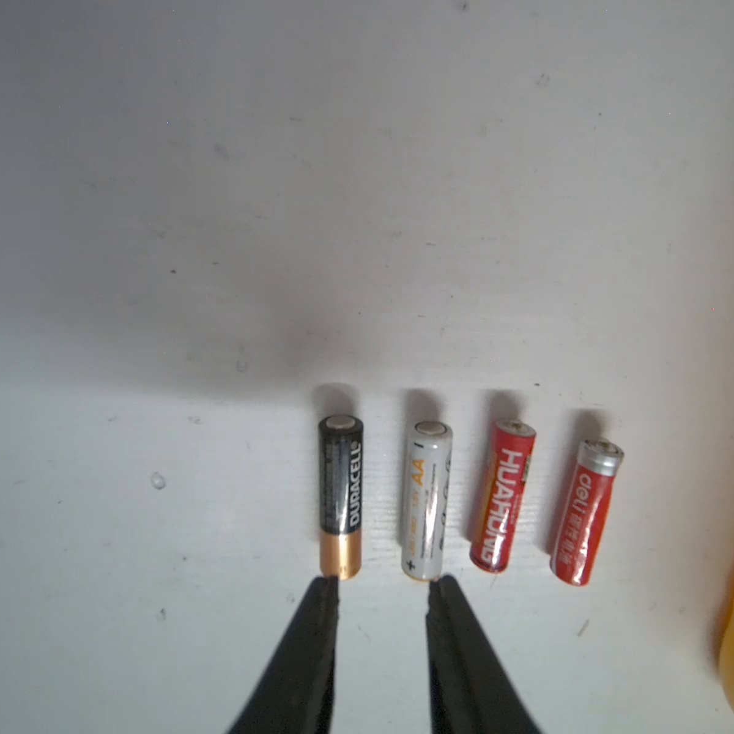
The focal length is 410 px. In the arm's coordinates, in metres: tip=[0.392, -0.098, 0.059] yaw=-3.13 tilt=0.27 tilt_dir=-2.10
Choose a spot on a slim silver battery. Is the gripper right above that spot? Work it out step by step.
Slim silver battery: pixel (430, 437)
Going straight down, the gripper lands at: (368, 488)
Offset right in the image ≈ 0.018 m
Offset up in the image ≈ 0.021 m
Image right, in the arm's axes = (cos(yaw), sin(yaw)) = (cos(-3.13), sin(-3.13)) = (-1.000, -0.012)
Image up, in the arm's axes = (-sin(yaw), cos(yaw)) = (0.012, -1.000)
Move = offset right * image right + offset up * image up = 0.018 * (-1.000, -0.012) + 0.021 * (0.012, -1.000) = (-0.018, -0.021) m
New position = tip + move = (0.392, -0.098) + (-0.018, -0.021) = (0.374, -0.119) m
Distance to move = sqrt((-0.018)^2 + (-0.021)^2) = 0.028 m
Lined up (within 0.02 m)? 0.028 >= 0.02, so no
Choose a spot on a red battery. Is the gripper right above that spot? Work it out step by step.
Red battery: pixel (512, 439)
Going straight down, the gripper lands at: (368, 488)
Offset right in the image ≈ 0.043 m
Offset up in the image ≈ 0.020 m
Image right, in the arm's axes = (cos(yaw), sin(yaw)) = (cos(-3.13), sin(-3.13)) = (-1.000, -0.012)
Image up, in the arm's axes = (-sin(yaw), cos(yaw)) = (0.012, -1.000)
Move = offset right * image right + offset up * image up = 0.043 * (-1.000, -0.012) + 0.020 * (0.012, -1.000) = (-0.043, -0.021) m
New position = tip + move = (0.392, -0.098) + (-0.043, -0.021) = (0.349, -0.119) m
Distance to move = sqrt((-0.043)^2 + (-0.021)^2) = 0.048 m
Lined up (within 0.02 m)? 0.048 >= 0.02, so no
